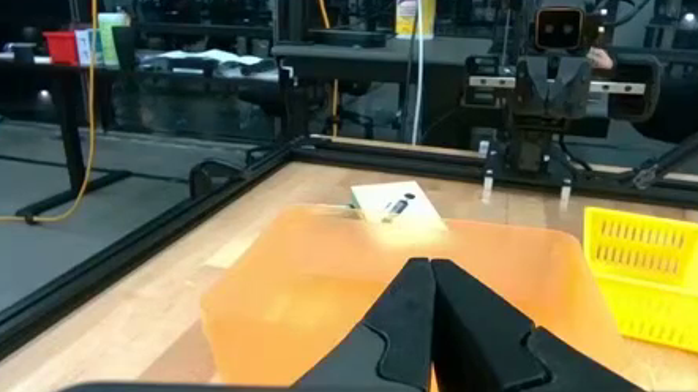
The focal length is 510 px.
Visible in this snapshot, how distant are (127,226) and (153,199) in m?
0.37

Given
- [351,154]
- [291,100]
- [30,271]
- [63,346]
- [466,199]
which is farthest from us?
[30,271]

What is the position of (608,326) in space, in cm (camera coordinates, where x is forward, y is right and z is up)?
(31.0, 16.1, -8.1)

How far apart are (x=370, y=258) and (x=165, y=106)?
3644mm

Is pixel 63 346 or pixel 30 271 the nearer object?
pixel 63 346

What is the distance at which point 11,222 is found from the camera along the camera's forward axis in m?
2.60

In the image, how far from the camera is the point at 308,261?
19.07 inches

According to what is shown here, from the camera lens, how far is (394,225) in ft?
1.50

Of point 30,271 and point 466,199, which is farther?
point 30,271

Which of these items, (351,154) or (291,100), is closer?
(351,154)

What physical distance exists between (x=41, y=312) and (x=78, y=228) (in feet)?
7.91

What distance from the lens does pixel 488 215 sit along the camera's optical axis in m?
0.63

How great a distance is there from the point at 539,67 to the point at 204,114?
3.47 metres

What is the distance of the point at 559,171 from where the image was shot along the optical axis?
0.72 m

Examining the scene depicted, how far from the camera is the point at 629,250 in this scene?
1.625ft

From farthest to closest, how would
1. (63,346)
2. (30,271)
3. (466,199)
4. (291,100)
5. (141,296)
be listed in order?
(30,271)
(291,100)
(466,199)
(141,296)
(63,346)

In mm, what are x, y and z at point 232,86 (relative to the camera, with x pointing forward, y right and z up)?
(2033, -456, 434)

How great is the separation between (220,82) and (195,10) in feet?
6.02

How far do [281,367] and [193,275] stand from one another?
195 millimetres

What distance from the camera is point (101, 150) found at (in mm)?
3608

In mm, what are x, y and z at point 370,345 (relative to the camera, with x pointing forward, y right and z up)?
(68, 3, -20)

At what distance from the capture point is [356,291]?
0.46 m

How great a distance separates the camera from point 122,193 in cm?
298.4
